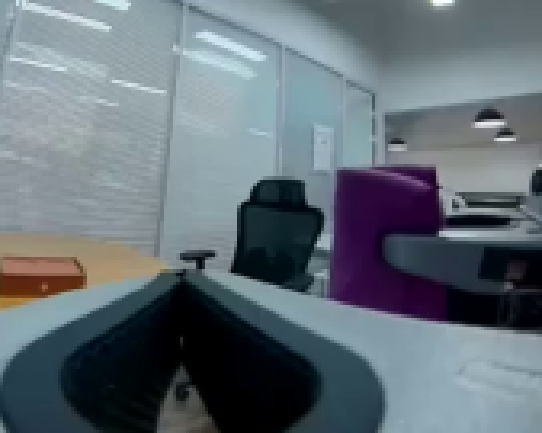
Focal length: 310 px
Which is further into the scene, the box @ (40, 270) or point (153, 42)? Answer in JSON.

{"value": "point (153, 42)"}

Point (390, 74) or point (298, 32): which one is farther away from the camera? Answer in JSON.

{"value": "point (390, 74)"}

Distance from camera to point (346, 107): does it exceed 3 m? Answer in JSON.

{"value": true}

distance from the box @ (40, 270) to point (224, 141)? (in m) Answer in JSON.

{"value_m": 1.82}

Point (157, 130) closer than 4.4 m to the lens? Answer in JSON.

{"value": true}

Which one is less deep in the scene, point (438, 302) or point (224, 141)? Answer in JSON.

{"value": "point (438, 302)"}

